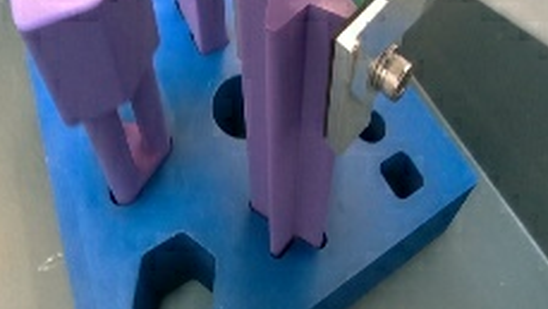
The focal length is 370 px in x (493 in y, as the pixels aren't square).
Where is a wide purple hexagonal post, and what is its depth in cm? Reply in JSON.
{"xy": [82, 8], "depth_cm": 13.0}
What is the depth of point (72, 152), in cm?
22.3
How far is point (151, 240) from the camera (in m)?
0.201
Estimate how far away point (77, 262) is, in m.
0.193
